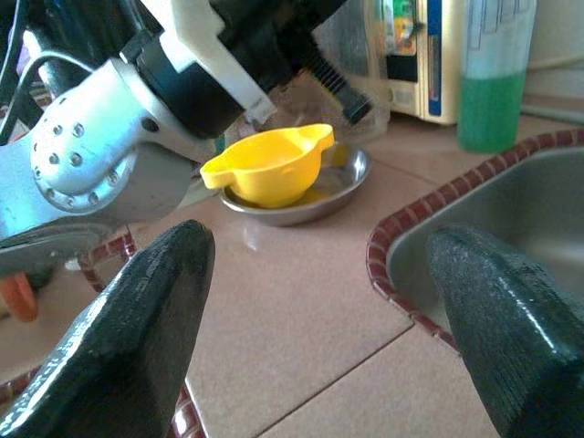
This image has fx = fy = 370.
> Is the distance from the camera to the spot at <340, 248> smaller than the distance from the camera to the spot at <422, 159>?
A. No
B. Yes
B
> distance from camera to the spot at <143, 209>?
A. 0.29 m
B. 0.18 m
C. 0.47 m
B
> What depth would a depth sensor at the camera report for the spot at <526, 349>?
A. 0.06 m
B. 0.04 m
A
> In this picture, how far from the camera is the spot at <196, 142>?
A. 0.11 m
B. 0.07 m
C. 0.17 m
C
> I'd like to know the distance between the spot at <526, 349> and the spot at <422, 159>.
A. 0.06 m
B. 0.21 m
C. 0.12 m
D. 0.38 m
D
